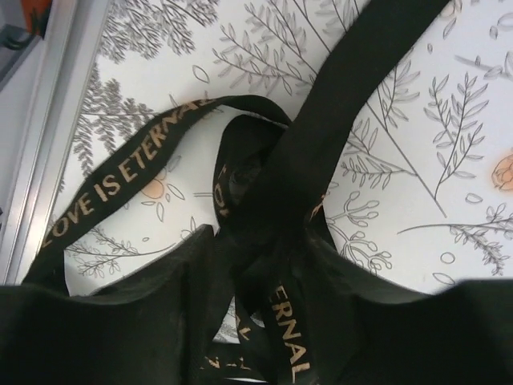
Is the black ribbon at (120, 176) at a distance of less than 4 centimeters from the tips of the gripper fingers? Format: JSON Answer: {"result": false}
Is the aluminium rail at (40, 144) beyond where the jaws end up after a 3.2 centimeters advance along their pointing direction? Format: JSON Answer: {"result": true}
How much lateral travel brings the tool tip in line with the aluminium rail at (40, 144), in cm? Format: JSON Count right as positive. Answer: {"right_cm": -12.6}
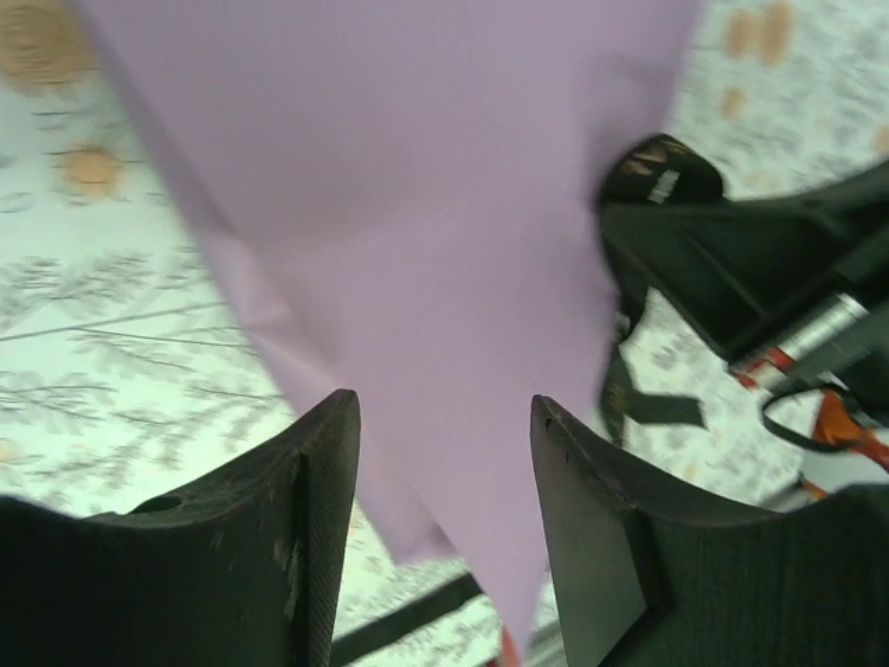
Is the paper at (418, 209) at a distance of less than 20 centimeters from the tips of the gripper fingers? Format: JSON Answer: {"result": true}
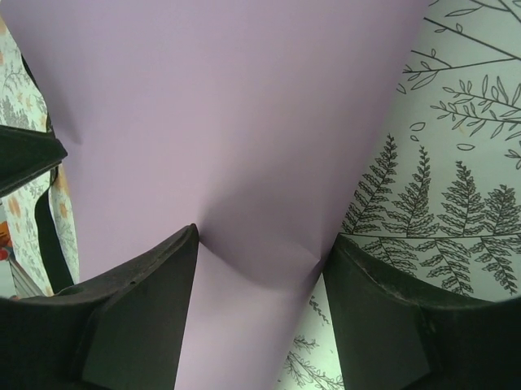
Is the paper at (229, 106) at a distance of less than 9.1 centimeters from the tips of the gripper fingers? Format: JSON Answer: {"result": true}
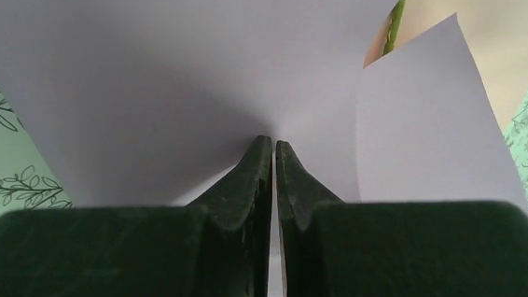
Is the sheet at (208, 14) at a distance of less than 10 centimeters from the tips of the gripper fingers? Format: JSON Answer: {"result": true}
